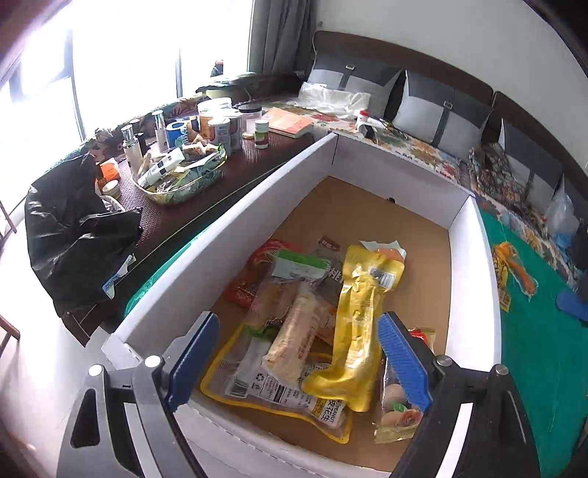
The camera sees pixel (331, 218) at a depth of 38.1 centimetres.
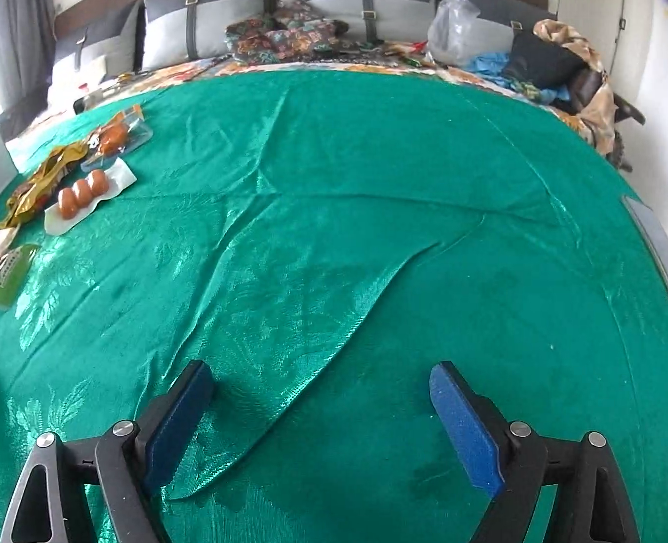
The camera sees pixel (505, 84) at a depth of 76.4 centimetres.
